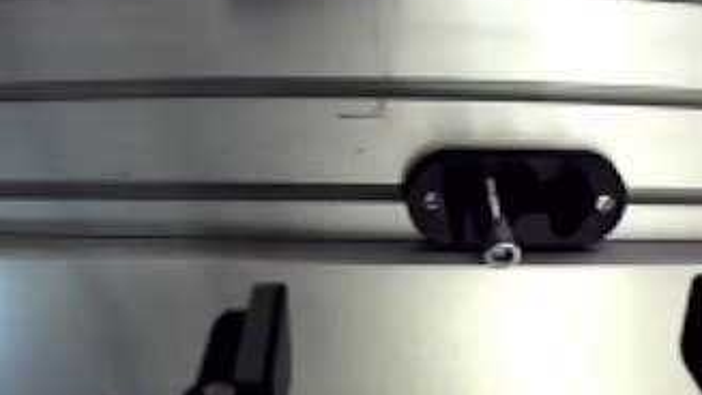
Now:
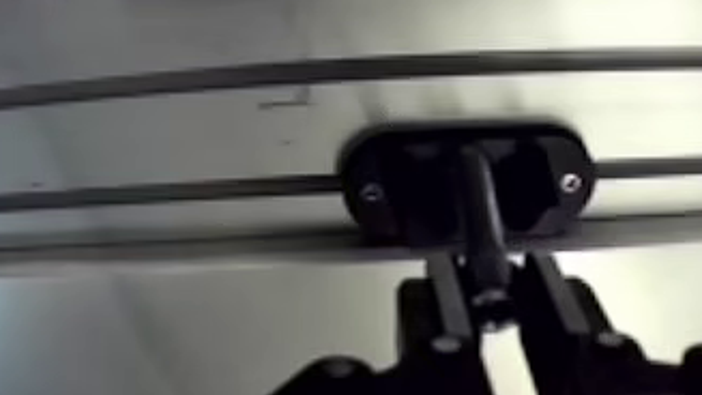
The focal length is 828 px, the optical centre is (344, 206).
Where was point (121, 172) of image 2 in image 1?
[204, 168]
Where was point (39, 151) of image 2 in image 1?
[129, 142]
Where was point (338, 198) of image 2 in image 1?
[401, 207]
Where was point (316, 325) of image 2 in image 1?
[367, 327]
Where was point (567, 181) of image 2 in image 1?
[602, 201]
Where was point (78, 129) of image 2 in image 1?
[170, 124]
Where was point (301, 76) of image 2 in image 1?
[379, 92]
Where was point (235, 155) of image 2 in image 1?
[311, 160]
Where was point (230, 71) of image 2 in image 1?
[316, 83]
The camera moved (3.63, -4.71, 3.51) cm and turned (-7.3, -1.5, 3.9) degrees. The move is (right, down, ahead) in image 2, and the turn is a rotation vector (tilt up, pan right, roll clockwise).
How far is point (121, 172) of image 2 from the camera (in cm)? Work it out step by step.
Same point in image 1: (204, 168)
Lens distortion: small
Without the rotation = (204, 168) rotated by (7.3, 1.5, -3.9) degrees = (219, 71)
Disparity in y = 71 - 172 = -101 px
Pixels from centre = 71 - 206 = -135 px
Depth = (focal length × move down - pixels from centre × move ahead) / disparity = (828 × (-4.71) - (-135) × 3.51) / (-101) = (-3899.88 - (-473.85)) / (-101) = -3426.03 / (-101) = 33.9 cm
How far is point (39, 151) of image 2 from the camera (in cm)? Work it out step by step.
Same point in image 1: (129, 142)
Lens distortion: too large to triangulate
Depth by eye ≈ 33.4 cm
